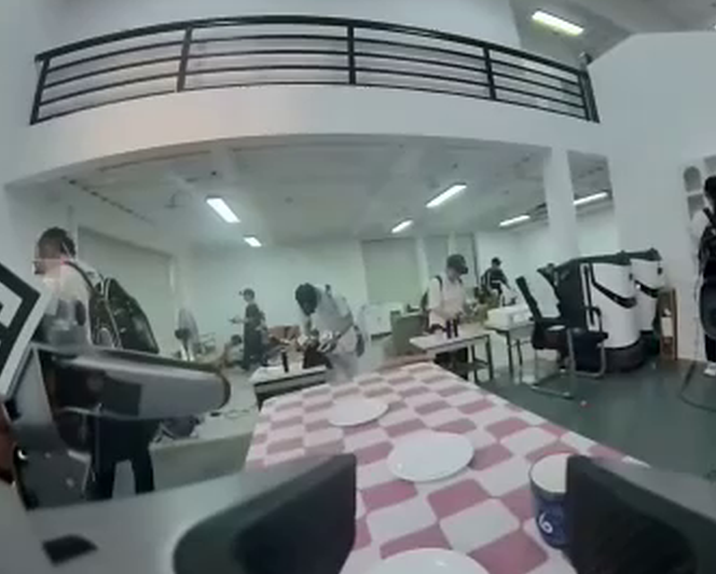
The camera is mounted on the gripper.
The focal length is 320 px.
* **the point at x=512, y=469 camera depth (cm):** 43.1
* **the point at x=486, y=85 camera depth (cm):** 306.9
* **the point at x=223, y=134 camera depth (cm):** 253.5
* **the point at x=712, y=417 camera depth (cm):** 110.6
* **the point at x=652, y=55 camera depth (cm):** 216.4
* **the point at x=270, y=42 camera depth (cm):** 273.7
